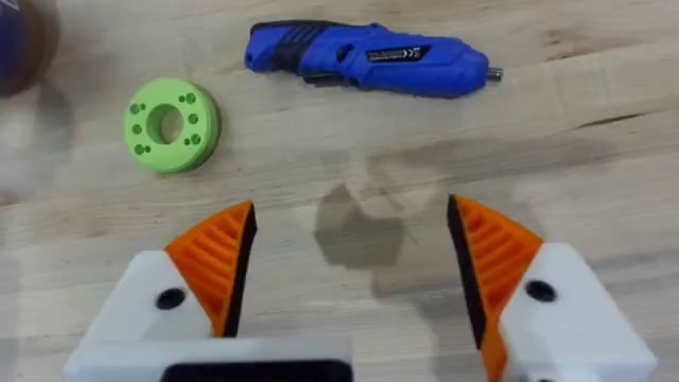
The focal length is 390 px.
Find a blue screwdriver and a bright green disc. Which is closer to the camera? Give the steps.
Blue screwdriver: at (368, 57), depth ~ 30.7 cm
Bright green disc: at (166, 94), depth ~ 35.8 cm
Compare the depths: 30.7 < 35.8
Closer to the camera: blue screwdriver
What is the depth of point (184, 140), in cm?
35.4
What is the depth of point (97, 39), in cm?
39.2
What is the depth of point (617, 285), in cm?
31.8
